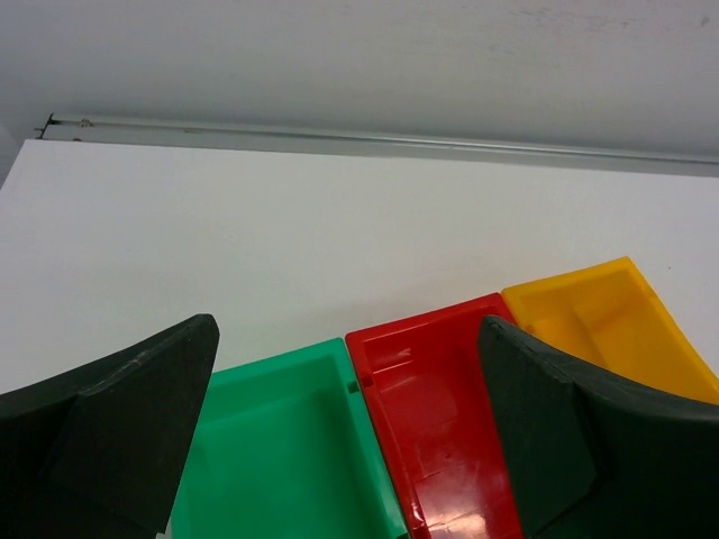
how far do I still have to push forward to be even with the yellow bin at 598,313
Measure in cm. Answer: Estimated 13.0 centimetres.
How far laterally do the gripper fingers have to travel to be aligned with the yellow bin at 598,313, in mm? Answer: My estimate is 210 millimetres to the right.
